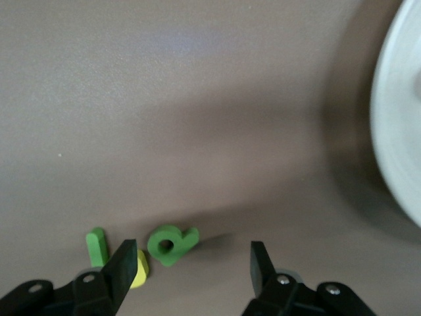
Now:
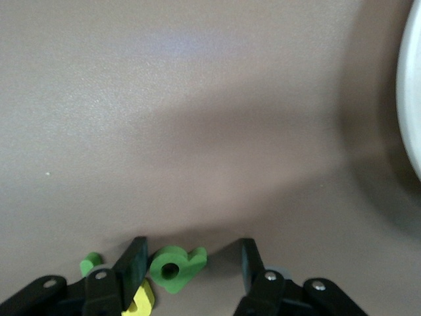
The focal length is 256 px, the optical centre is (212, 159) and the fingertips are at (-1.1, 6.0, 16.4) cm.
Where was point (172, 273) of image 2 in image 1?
[167, 248]
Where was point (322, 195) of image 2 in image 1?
[303, 187]
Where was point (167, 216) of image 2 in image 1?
[165, 198]
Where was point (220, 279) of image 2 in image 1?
[210, 256]
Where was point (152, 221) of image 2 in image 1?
[152, 202]
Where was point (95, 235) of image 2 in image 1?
[100, 212]
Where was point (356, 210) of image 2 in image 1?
[331, 201]
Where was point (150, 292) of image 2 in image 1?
[146, 263]
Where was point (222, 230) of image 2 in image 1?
[214, 213]
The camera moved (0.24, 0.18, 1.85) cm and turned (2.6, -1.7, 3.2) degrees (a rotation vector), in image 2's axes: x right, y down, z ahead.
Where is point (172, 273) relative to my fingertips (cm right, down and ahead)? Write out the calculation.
Same point in image 1: (167, 248)
Lens distortion: small
Without the rotation = (167, 248) rotated by (-2.6, 1.7, -3.2) degrees = (180, 263)
Shift in y = 263 − 273 = -10 px
Pixels from centre = 263 − 159 = 104 px
Depth = (focal length × move down − pixels from centre × move ahead) ÷ shift = (256 × 0.18 − 104 × 1.85) ÷ (-10) = (46.08 − 192.4) ÷ (-10) = -146.32 ÷ (-10) = 14.6 cm
Right of the camera = (x − centre x) × depth ÷ focal length = (172 − 212) × 14.6 ÷ 256 = -2.3 cm
Down from the camera = (y − centre y) × depth ÷ focal length = (273 − 159) × 14.6 ÷ 256 = 6.5 cm
Offset = (right, down, depth) − fingertips = (-2.3, 6.5, 14.6) − (-1.1, 6.0, 16.4) = (-1.2, 0.5, -1.8) cm
Would the fingertips close on that exact spot? yes
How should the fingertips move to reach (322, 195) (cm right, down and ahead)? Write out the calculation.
Same point in image 1: (303, 187)
Lens distortion: small
Without the rotation = (303, 187) rotated by (-2.6, 1.7, -3.2) degrees = (314, 194)
Shift in x = 314 − 322 = -8 px, too small to triangulate
Depth ≈ 14.5 cm
Right of the camera = (x − centre x) × depth ÷ focal length = (322 − 212) × 14.5 ÷ 256 = 6.2 cm
Down from the camera = (y − centre y) × depth ÷ focal length = (195 − 159) × 14.5 ÷ 256 = 2.0 cm
Offset = (right, down, depth) − fingertips = (6.2, 2.0, 14.5) − (-1.1, 6.0, 16.4) = (7.3, -4.0, -1.9) cm
Would the fingertips close on that exact spot? no
